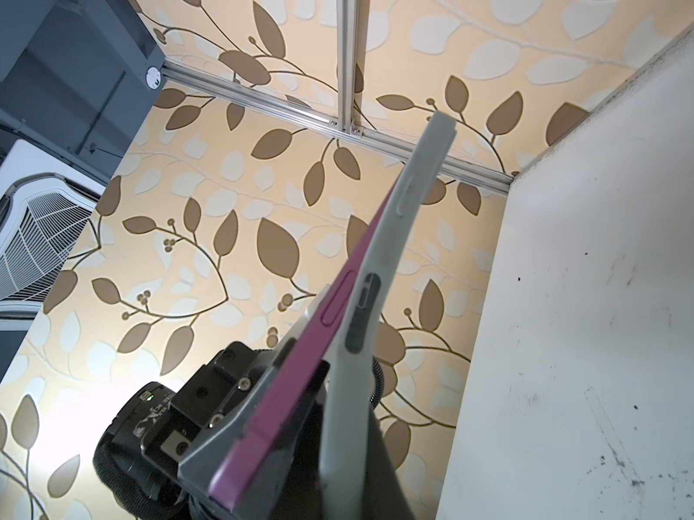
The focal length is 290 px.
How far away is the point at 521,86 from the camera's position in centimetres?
49.7

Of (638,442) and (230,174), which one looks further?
(230,174)

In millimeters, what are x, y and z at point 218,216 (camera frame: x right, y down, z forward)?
(-322, -103, 722)

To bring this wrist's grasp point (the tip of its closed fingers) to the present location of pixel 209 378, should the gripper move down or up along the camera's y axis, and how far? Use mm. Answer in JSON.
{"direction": "down", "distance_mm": 19}

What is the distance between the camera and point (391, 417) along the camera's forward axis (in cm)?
63.9

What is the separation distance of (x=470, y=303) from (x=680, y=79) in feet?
1.541

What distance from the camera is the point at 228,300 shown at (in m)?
0.681

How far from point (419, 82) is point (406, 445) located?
692 millimetres

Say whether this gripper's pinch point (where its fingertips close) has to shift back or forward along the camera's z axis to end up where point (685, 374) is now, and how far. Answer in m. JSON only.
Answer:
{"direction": "forward", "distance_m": 0.137}

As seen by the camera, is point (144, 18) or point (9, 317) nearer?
point (144, 18)

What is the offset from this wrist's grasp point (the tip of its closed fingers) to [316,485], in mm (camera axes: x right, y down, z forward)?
(-4, -2, -31)

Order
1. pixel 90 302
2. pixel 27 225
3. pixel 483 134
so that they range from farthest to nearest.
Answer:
1. pixel 27 225
2. pixel 90 302
3. pixel 483 134

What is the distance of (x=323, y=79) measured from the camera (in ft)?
2.116

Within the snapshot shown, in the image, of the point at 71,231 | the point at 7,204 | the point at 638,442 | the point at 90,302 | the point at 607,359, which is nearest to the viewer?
the point at 638,442

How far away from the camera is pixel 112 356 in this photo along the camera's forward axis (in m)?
0.650

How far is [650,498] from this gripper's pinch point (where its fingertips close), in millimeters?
296

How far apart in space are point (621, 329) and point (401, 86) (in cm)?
51.4

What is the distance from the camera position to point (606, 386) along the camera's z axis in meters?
0.295

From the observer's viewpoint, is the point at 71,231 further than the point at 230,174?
Yes

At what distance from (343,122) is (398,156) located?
0.532 feet

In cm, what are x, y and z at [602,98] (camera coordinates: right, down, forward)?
(40.5, -24.1, 46.6)

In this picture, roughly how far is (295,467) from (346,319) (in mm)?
33

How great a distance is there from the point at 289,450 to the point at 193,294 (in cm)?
69.6

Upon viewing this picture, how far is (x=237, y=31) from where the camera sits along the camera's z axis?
0.604m

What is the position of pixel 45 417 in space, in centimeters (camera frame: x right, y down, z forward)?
(-65.2, 31.9, 62.3)

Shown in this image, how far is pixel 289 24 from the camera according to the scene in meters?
0.545

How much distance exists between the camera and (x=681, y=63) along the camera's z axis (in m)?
0.326
